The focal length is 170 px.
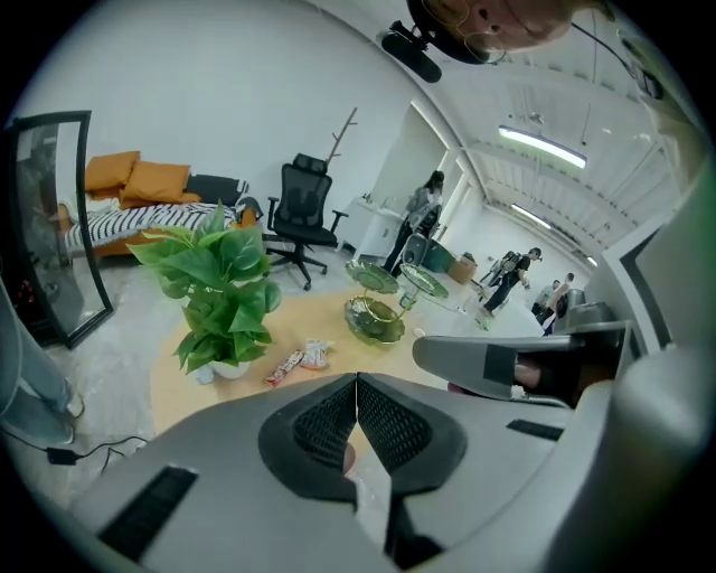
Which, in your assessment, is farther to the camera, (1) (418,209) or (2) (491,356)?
(1) (418,209)

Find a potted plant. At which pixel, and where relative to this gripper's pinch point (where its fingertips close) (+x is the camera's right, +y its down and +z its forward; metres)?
[218,284], offset (-0.199, -0.059, 0.088)

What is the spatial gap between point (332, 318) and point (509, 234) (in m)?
5.672

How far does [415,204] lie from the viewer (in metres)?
1.956

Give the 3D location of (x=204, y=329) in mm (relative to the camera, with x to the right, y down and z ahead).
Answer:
(-234, 63, 205)

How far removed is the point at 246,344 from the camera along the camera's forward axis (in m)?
0.214

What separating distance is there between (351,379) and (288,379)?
335mm

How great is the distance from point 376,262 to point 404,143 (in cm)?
192.1

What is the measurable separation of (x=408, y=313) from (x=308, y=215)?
4.549 feet

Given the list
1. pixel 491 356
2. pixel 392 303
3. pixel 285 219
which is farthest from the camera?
pixel 285 219

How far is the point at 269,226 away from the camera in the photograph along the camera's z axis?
4.190 ft

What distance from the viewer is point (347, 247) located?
2656 millimetres

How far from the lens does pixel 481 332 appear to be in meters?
2.144

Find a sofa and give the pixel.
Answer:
(151, 218)

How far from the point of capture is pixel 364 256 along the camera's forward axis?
2.644m

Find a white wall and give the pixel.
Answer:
(223, 101)

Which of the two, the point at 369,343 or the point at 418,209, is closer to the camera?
the point at 369,343

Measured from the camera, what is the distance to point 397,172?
91.17 inches

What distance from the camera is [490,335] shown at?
219.6 centimetres

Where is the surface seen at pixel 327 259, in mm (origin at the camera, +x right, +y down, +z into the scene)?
(-366, -379, 2109)

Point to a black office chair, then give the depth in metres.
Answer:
[304, 218], 1.601 metres
